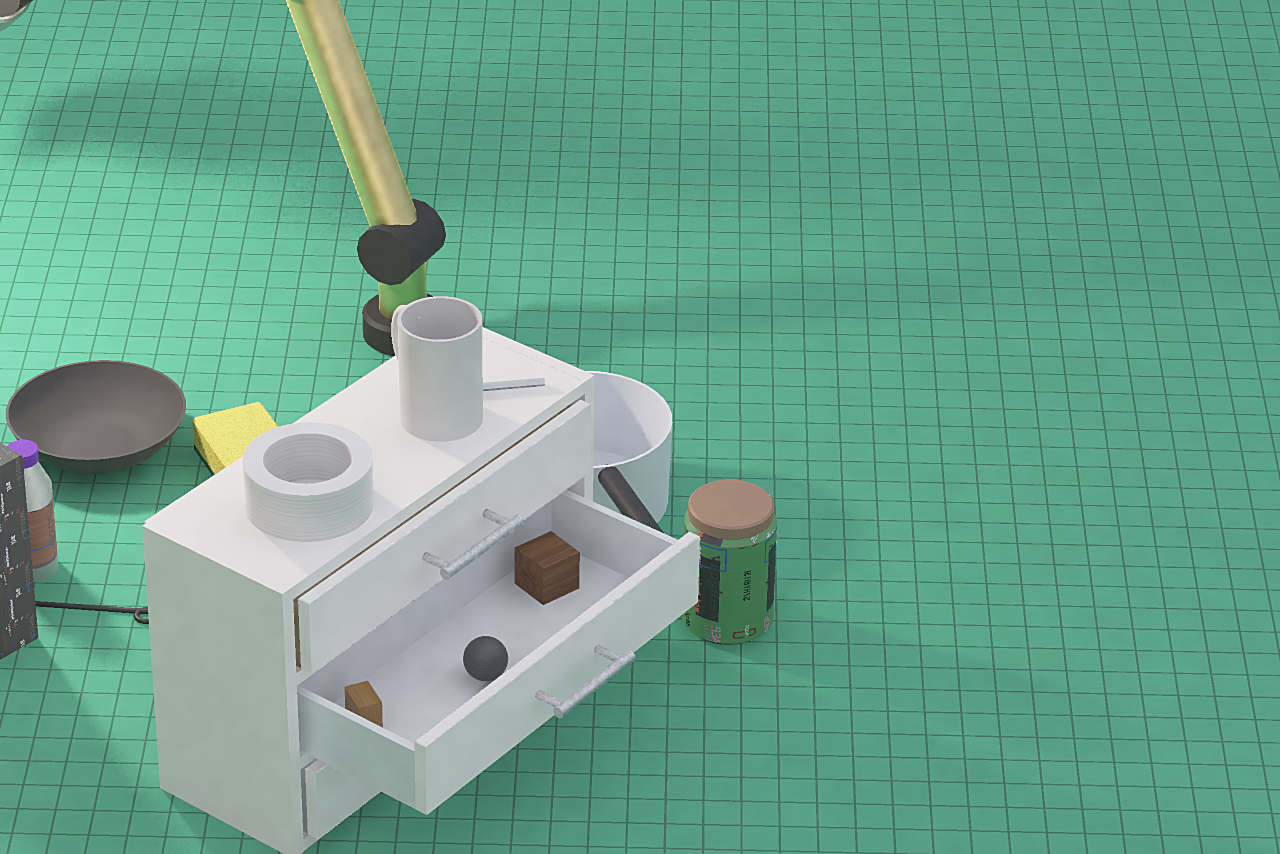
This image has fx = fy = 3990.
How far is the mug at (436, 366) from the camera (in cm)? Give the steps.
Physical size ≈ 12.8 cm
Edges: (435, 296), (439, 441)
Size in pixels = √((439 − 435)² + (441 − 296)²) = 145 px
Distance = focal length × physical size ÷ size in pixels = 3990 × 12.8 ÷ 145 = 352.2 cm
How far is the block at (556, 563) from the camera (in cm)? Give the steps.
Physical size ≈ 6.7 cm
Edges: (515, 582), (579, 553)
Size in pixels = √((579 − 515)² + (582 − 553)²) = 70 px
Distance = focal length × physical size ÷ size in pixels = 3990 × 6.7 ÷ 70 = 381.9 cm
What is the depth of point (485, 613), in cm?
359.5
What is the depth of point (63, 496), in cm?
392.4
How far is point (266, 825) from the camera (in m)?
3.477
